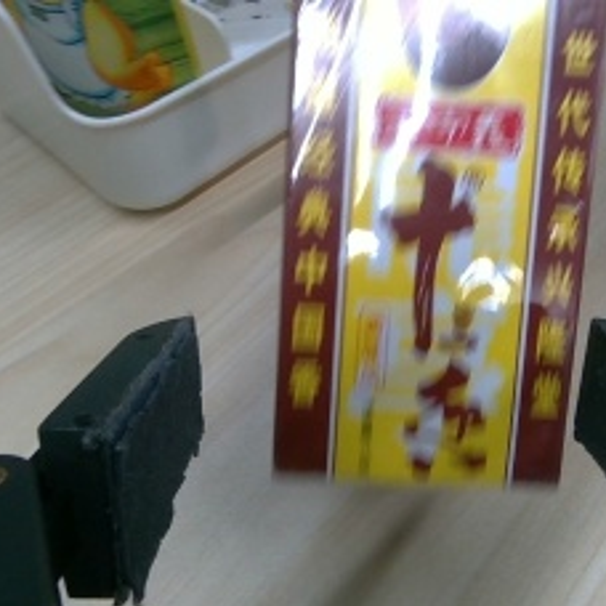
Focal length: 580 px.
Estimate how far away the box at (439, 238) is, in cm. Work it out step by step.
True size: about 5.9 cm
Endpoints: (284, 230), (584, 246)
Size in the image = sqrt((584 - 284)^2 + (246 - 230)^2) = 300 px
Depth = focal length * true size / size in the image = 580 * 5.9 / 300 = 11.4 cm
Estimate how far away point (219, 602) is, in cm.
15.3
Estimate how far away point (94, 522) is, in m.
0.063
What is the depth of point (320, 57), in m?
0.111
